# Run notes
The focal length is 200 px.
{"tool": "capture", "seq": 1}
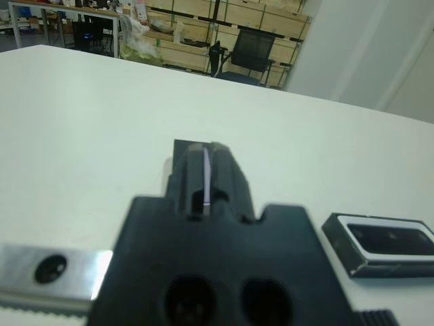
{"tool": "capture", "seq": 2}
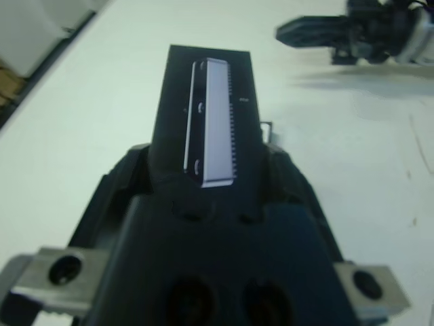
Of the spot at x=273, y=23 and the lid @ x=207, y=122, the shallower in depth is the lid @ x=207, y=122.
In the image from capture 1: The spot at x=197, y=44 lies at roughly 2.4 m from the camera.
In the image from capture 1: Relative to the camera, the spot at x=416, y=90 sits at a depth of 2.0 m.
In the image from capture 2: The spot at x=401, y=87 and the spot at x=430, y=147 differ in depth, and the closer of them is the spot at x=430, y=147.
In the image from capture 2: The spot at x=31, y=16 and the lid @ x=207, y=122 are 2.8 m apart.
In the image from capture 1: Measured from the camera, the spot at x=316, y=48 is 2.2 m away.
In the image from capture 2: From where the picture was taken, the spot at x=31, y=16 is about 1.8 m away.
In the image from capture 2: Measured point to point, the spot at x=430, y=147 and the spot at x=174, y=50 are 0.3 m apart.
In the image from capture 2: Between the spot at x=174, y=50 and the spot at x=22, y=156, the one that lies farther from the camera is the spot at x=22, y=156.
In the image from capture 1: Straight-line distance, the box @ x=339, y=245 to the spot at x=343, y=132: 0.3 m.
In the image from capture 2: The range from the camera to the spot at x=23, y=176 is 0.4 m.
